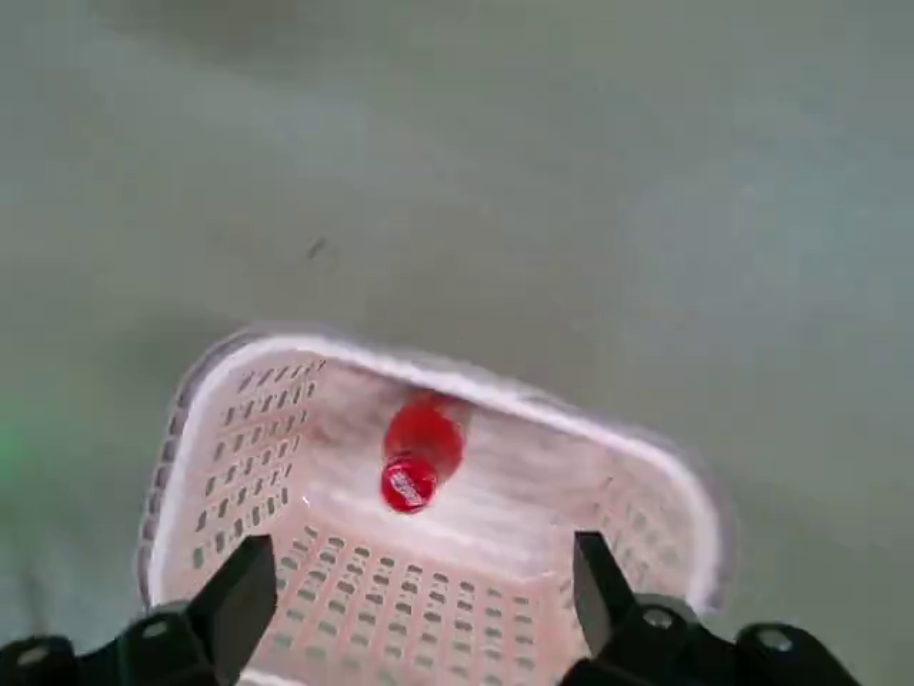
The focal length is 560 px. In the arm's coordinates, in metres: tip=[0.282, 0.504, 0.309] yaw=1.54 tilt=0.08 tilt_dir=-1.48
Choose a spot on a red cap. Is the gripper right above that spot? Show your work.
Red cap: at (423, 453)
Spot straight below the gripper: (479, 366)
Gap right in the picture ≈ -0.032 m
Gap up in the picture ≈ -0.041 m
Picture right, in the arm's axes = (cos(yaw), sin(yaw)) = (cos(1.54), sin(1.54)) = (0.031, 1.000)
Picture up, in the arm's axes = (-sin(yaw), cos(yaw)) = (-1.000, 0.031)
Move = gap right × picture right + gap up × picture up = -0.032 × (0.031, 1.000) + (-0.041) × (-1.000, 0.031) = (0.040, -0.033) m
Target = tip + move = (0.282, 0.504) + (0.040, -0.033) = (0.322, 0.471) m
Length of the move = √(0.040² + (-0.033)²) = 0.052 m
Lined up (within 0.02 m)? 0.052 ≥ 0.02, so no
